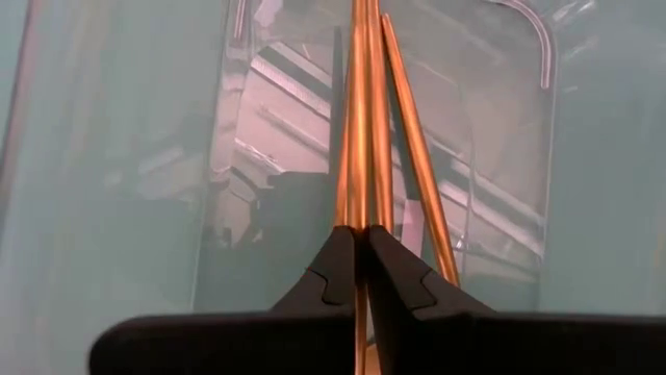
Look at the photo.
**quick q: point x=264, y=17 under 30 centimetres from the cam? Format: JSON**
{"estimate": true}

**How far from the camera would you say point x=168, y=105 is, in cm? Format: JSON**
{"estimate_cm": 13.6}

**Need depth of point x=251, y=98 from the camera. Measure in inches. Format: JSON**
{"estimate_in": 5.5}

